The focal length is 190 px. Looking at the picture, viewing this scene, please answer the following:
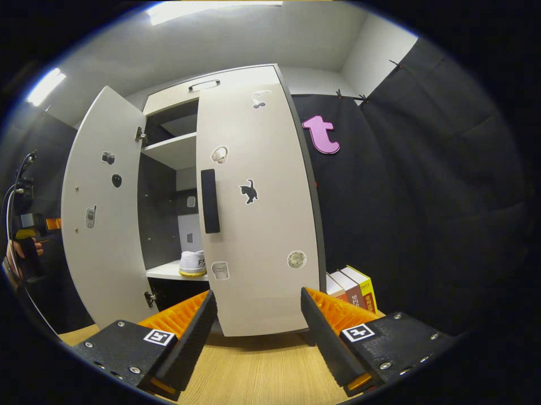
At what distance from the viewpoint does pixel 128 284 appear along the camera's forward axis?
1.023 ft

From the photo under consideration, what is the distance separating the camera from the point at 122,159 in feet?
1.18

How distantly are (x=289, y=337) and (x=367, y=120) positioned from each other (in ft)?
4.30

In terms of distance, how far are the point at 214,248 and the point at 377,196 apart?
82.8 cm

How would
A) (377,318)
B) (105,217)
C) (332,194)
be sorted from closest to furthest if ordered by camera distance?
(377,318), (105,217), (332,194)

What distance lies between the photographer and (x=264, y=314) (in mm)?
360

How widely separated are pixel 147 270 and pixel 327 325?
0.55 metres

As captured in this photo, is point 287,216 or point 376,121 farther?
point 376,121

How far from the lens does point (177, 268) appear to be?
0.48 metres

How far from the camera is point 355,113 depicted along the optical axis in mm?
911

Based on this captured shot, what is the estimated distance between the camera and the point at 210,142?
1.385 feet

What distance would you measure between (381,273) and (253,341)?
72.1 cm

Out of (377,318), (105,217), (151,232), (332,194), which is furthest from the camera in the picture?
(332,194)

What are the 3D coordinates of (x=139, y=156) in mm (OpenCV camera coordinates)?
(-411, -172, 444)

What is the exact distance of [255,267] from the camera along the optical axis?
0.38 metres

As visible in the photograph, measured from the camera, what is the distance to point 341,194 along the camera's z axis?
842mm

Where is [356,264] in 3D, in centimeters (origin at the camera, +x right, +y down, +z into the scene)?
(43.7, 34.5, 77.8)

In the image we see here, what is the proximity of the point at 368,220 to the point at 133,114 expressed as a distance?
1.10m

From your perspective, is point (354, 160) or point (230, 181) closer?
point (230, 181)

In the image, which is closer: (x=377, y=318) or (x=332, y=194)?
(x=377, y=318)

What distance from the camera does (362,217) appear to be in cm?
81.3

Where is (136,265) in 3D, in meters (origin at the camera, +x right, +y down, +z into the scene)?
(-0.371, 0.201, 0.368)

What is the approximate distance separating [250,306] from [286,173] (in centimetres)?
37.0
